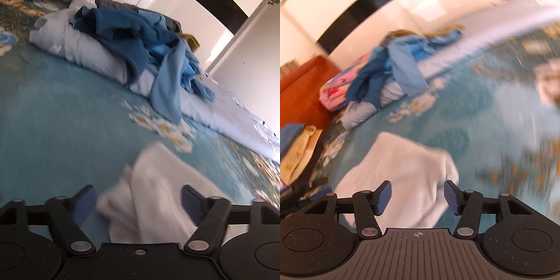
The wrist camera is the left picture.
Is the teal floral bedspread at (36, 127) or the grey quilt at (90, 51) the nearer one? The teal floral bedspread
Could you estimate how far the spot at (44, 154) is from the camera? Roughly is fine. 21 cm
Would you say the spot at (35, 191) sits under 24 cm away from the camera? Answer yes or no. Yes
Which has the lower depth value, the spot at (181, 104) or the spot at (194, 10)? The spot at (181, 104)
Hey, which is nearer the camera, the spot at (51, 195) or the spot at (54, 204)? The spot at (54, 204)
